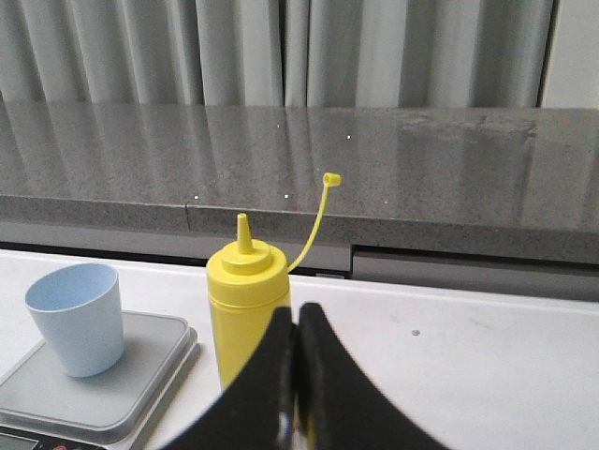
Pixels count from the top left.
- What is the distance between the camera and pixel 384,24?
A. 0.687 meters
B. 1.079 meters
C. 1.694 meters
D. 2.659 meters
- B. 1.079 meters
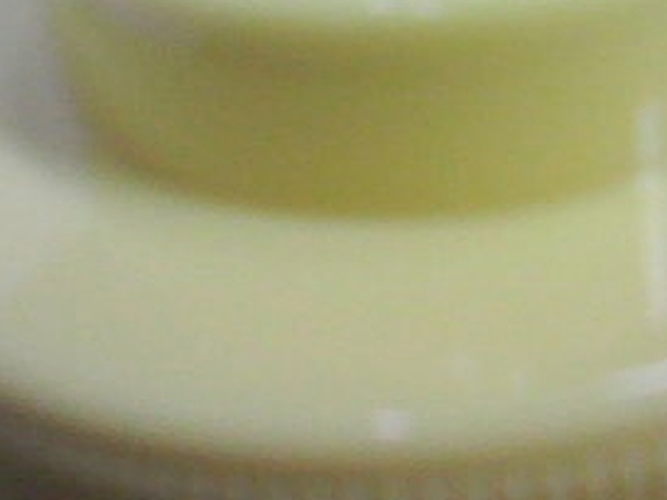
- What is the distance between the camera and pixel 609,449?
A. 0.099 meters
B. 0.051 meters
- B. 0.051 meters
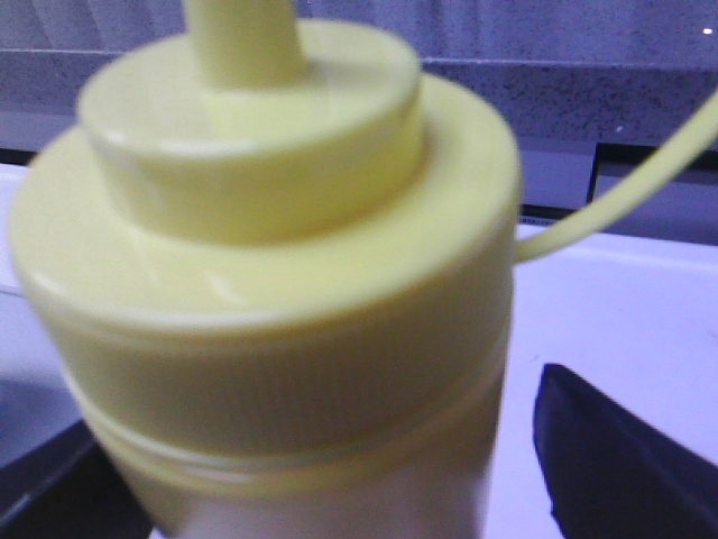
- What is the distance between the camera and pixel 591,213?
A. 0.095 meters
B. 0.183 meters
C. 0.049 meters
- A. 0.095 meters
